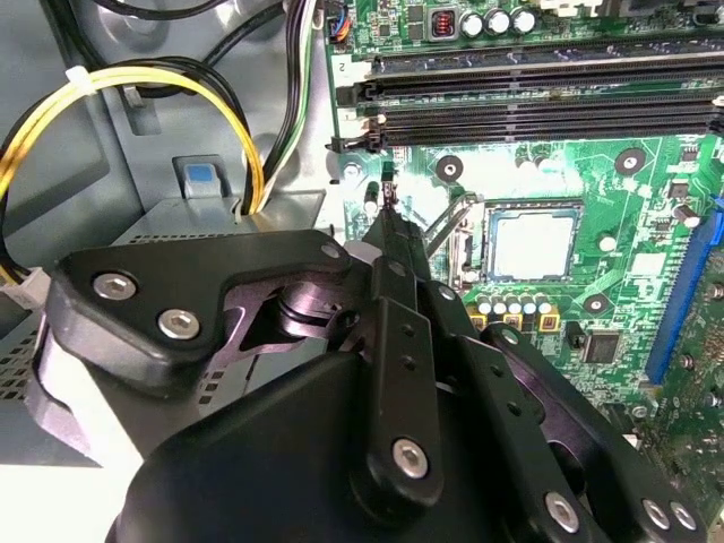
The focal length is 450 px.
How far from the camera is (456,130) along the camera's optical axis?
0.584 ft

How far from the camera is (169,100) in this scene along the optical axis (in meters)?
0.20

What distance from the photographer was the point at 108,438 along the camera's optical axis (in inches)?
2.60

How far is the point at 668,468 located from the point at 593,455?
18.0cm

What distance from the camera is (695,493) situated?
0.20m

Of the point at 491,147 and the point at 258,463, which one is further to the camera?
the point at 491,147

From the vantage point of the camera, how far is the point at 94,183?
197mm

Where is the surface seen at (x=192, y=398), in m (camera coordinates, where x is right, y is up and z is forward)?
(-0.027, -0.021, 0.073)

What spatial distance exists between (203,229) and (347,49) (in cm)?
9.3

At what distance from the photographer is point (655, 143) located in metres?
0.18

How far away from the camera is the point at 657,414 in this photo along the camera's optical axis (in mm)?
232

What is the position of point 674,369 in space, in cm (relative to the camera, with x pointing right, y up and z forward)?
(15.2, -4.8, 21.5)

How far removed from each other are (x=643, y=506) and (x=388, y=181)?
149 mm

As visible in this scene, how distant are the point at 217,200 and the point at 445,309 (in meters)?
0.14

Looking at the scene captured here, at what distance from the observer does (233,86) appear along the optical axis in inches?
7.55

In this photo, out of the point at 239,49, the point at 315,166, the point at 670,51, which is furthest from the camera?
the point at 315,166

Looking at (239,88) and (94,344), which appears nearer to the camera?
(94,344)

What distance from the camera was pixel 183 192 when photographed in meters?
0.22

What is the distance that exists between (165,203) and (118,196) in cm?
2.1

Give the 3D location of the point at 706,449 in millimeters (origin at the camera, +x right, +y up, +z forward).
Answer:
(150, -78, 192)

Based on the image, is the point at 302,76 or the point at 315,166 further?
the point at 315,166

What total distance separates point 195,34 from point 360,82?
0.251 ft

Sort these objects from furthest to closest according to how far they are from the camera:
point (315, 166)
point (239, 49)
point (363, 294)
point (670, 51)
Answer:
point (315, 166), point (239, 49), point (670, 51), point (363, 294)
